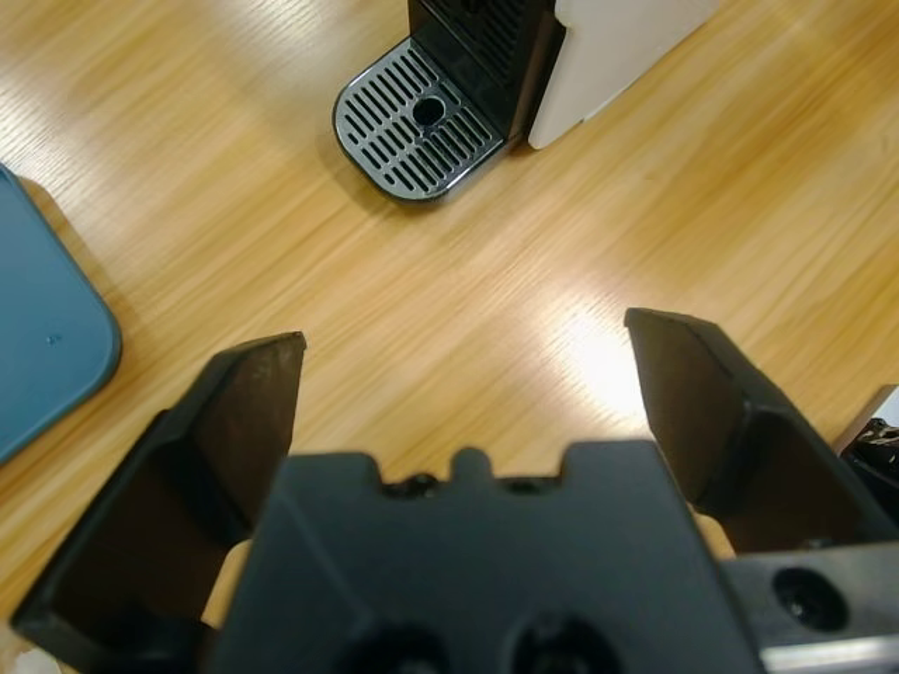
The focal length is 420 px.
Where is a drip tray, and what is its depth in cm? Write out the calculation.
Location: (408, 125)
Edge pixels: (361, 75), (457, 181)
Apparent size = sqrt((457 - 361)^2 + (181 - 75)^2) = 143 px
Actual size: about 8.4 cm
Distance = focal length * actual size / apparent size = 420 * 8.4 / 143 = 24.7 cm
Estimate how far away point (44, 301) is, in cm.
23.9
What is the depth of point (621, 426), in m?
0.264
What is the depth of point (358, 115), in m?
0.243
